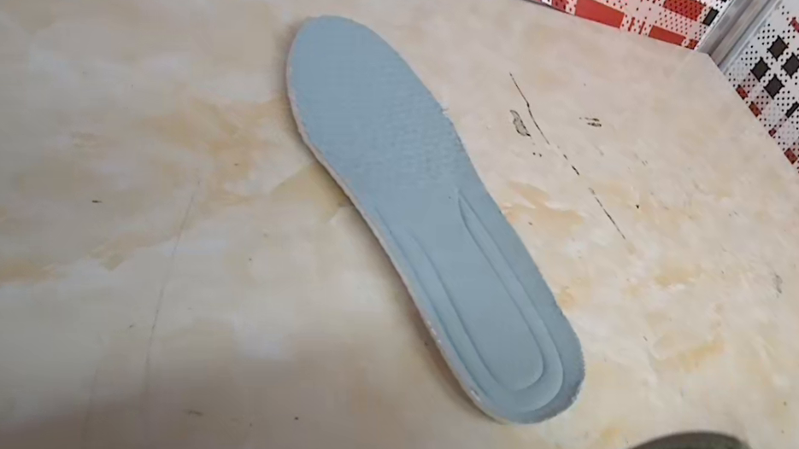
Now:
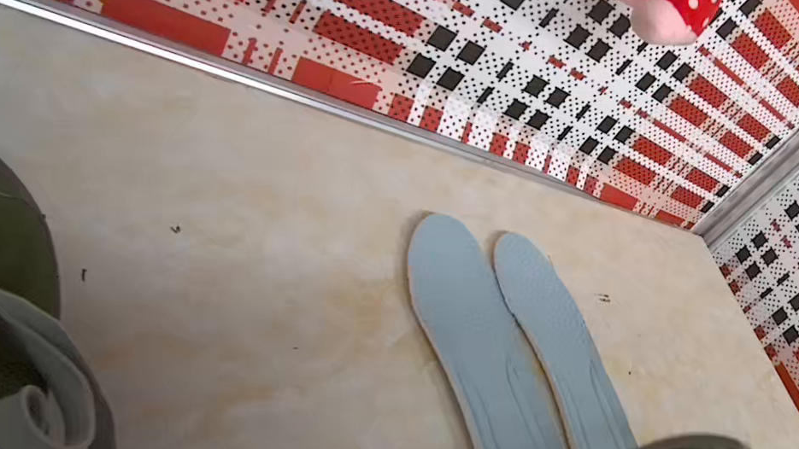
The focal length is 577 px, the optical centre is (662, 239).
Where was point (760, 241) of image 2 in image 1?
[779, 48]
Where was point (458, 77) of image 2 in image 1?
out of view
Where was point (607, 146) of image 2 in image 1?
out of view
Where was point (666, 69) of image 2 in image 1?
out of view
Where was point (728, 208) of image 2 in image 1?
[736, 14]
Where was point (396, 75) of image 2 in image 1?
out of view
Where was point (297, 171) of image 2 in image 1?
out of view
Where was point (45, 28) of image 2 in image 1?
out of view
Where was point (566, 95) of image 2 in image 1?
out of view
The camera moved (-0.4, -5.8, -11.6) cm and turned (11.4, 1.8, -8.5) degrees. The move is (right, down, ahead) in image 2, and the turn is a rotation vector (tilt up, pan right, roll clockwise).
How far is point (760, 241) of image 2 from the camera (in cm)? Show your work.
In image 1: (779, 48)
Lens distortion: small, but non-square pixels can throw off triangulation
Estimated depth ≈ 88.0 cm
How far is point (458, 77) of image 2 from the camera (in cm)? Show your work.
In image 1: out of view, so can't triangulate
Estimated depth ≈ 54.5 cm
